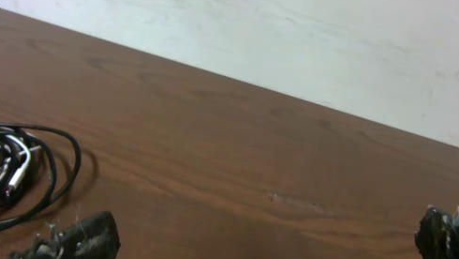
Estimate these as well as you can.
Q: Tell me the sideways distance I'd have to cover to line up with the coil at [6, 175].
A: I'd say 22.9 cm to the left.
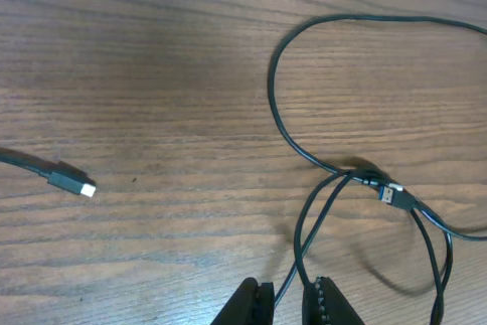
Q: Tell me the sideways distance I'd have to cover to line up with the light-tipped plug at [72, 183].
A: I'd say 14.3 cm to the left.
